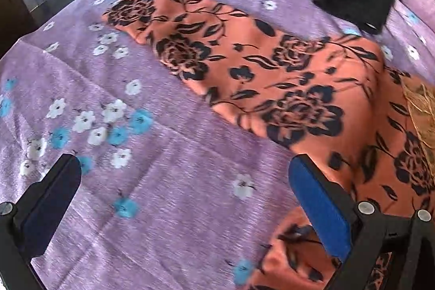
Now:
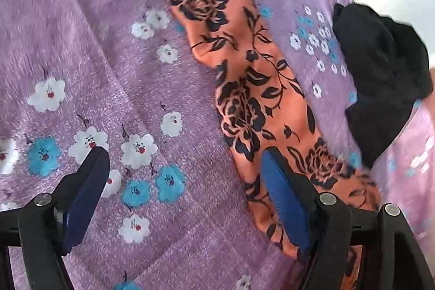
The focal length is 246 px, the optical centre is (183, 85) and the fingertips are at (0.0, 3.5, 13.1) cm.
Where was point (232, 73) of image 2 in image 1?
[160, 35]
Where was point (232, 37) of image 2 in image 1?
[161, 16]
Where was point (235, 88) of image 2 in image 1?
[166, 43]
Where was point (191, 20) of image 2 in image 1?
[128, 25]
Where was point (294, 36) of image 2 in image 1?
out of view
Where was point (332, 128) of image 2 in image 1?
[302, 23]
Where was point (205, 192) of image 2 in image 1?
[172, 118]
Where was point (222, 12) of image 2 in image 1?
[152, 6]
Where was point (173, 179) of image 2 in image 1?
[142, 118]
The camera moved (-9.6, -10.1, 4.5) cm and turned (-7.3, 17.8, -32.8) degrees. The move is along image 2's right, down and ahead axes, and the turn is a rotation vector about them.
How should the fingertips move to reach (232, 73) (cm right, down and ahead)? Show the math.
Same point in image 1: (160, 35)
Lens distortion: small
Corrected for the turn = (160, 35) rotated by (7.3, -17.8, 32.8) degrees = (125, -29)
Shift in x = 125 - 232 = -107 px
Pixels from centre = 125 - 183 = -58 px
Depth = (focal length * move right - pixels from centre * move ahead) / shift = (246 * (-9.6) - (-58) * 4.5) / (-107) = (-2361.6 - (-261)) / (-107) = -2100.6 / (-107) = 19.6 cm
Right of the camera = (x - centre x) * depth / focal length = (232 - 183) * 19.6 / 246 = 3.9 cm
Down from the camera = (y - centre y) * depth / focal length = (73 - 85) * 19.6 / 246 = -1.0 cm
Offset = (right, down, depth) - fingertips = (3.9, -1.0, 19.6) - (0.0, 3.5, 13.1) = (3.9, -4.5, 6.5) cm
Between the fingers? no
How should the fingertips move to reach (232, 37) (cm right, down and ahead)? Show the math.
Same point in image 1: (161, 16)
Lens distortion: small
Corrected for the turn = (161, 16) rotated by (7.3, -17.8, 32.8) degrees = (137, -46)
Shift in x = 137 - 232 = -95 px
Pixels from centre = 137 - 183 = -46 px
Depth = (focal length * move right - pixels from centre * move ahead) / shift = (246 * (-9.6) - (-46) * 4.5) / (-95) = (-2361.6 - (-207)) / (-95) = -2154.6 / (-95) = 22.7 cm
Right of the camera ≈ 4.6 cm
Down from the camera ≈ -4.6 cm
Offset = (right, down, depth) - fingertips = (4.6, -4.6, 22.7) - (0.0, 3.5, 13.1) = (4.6, -8.1, 9.6) cm
Between the fingers? no
